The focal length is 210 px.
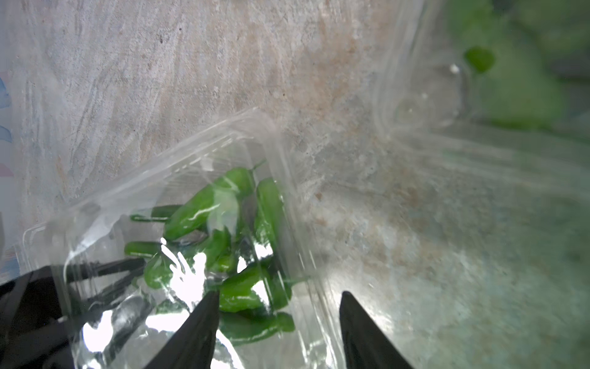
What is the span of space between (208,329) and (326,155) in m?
0.11

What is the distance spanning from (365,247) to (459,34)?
12.3 centimetres

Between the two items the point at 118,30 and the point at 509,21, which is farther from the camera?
the point at 118,30

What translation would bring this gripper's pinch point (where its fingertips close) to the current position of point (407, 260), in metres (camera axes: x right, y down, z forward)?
(0.075, -0.006, 0.033)

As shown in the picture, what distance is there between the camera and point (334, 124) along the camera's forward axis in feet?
0.46

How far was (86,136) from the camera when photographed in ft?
0.89

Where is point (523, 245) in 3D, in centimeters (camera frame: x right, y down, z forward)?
(12.2, 2.9, 10.6)

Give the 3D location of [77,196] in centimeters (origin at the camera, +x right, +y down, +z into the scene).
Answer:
(-29.9, 1.7, 29.8)

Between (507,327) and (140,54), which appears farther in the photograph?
(140,54)

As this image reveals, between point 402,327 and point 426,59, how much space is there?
151 millimetres

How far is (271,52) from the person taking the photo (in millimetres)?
154

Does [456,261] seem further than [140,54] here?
No

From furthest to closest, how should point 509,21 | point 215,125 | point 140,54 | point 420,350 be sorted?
point 140,54 > point 215,125 > point 420,350 > point 509,21

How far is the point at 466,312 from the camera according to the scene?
11.8 cm

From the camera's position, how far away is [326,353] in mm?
156

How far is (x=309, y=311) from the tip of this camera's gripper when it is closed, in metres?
0.08

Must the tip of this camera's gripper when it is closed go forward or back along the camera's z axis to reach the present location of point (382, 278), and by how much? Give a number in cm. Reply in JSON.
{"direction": "forward", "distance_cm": 4.0}

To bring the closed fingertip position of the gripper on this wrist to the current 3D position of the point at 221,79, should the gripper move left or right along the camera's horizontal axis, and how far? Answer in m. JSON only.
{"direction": "left", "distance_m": 0.054}

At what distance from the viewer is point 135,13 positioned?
0.694 feet

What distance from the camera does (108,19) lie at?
231 millimetres

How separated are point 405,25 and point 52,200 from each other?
1.662 feet

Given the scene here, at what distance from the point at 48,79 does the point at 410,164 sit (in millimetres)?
482

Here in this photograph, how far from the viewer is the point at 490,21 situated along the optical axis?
0.10 meters

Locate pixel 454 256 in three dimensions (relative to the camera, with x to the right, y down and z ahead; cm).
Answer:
(9.7, 3.9, 11.8)

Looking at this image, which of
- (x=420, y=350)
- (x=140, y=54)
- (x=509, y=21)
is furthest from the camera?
(x=140, y=54)

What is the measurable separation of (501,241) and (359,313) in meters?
0.09

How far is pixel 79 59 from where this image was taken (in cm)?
26.5
